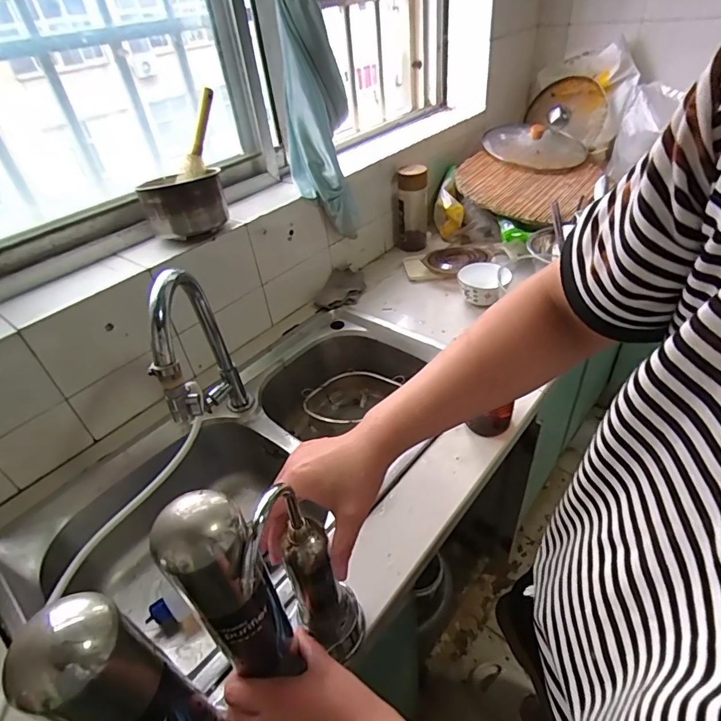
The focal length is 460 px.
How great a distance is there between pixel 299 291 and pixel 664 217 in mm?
830

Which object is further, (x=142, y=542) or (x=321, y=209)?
(x=321, y=209)

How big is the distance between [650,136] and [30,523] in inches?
62.01

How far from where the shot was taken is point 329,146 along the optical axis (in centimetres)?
92.0

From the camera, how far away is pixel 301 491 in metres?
0.38

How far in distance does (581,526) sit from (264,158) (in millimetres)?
953

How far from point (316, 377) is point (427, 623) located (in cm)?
60.5

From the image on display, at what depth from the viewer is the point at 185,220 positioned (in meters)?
0.76

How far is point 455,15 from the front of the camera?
1.26 metres

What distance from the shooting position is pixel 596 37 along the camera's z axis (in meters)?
1.30

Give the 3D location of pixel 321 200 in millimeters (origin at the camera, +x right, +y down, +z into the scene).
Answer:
(-82, -336, 952)

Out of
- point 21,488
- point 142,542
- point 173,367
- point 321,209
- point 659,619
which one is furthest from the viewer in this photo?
point 321,209

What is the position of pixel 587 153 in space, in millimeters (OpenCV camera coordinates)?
(646, -589, 1295)

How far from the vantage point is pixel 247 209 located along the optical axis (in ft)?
3.14

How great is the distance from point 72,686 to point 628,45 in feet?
5.57

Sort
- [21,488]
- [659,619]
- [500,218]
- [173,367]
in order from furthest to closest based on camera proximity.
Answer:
[500,218] > [21,488] > [173,367] > [659,619]

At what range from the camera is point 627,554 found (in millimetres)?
276

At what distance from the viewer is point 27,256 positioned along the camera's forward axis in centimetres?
74.0

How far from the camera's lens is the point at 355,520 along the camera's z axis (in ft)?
1.27

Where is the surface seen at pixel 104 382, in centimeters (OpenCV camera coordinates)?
(-42.0, 3.5, 74.8)

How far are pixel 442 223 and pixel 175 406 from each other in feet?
2.96

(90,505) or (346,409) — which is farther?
(346,409)

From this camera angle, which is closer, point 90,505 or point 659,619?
point 659,619
